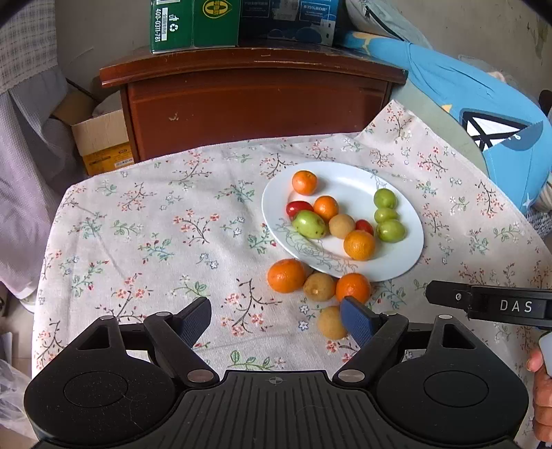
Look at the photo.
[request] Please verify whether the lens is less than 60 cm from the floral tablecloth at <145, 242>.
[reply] Yep.
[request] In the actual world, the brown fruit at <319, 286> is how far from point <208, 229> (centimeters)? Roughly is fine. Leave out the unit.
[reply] 14
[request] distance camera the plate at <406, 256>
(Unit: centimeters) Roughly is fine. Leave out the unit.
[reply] 27
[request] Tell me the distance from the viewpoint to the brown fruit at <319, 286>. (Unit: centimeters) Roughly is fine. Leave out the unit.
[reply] 22
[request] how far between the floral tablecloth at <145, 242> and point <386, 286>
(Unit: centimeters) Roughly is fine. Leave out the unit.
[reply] 26
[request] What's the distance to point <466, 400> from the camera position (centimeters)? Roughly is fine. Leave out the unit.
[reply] 4
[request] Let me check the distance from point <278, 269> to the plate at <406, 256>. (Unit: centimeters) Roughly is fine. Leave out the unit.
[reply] 15
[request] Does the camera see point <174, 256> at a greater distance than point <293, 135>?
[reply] Nope.
